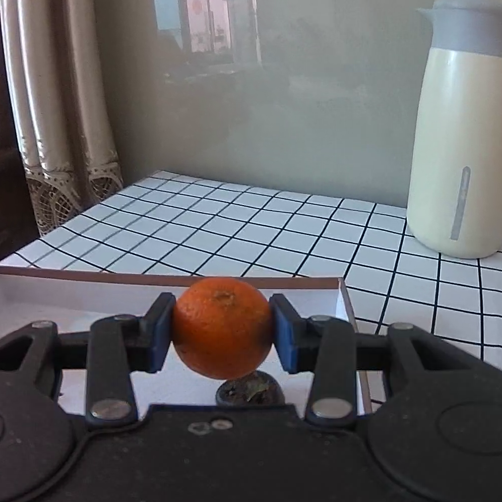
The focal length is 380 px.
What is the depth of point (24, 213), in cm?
74.2
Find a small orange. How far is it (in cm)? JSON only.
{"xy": [222, 317], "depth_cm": 11.4}
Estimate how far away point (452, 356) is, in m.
0.070
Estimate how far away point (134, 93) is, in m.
0.648
